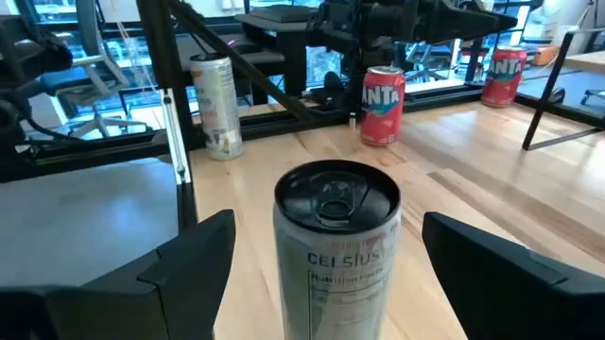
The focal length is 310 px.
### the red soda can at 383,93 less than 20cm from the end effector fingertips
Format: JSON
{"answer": false}

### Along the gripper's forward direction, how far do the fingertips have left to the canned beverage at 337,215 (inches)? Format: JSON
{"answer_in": 0.3}

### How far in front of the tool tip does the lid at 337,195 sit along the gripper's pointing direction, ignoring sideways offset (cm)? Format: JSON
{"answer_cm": 2.0}

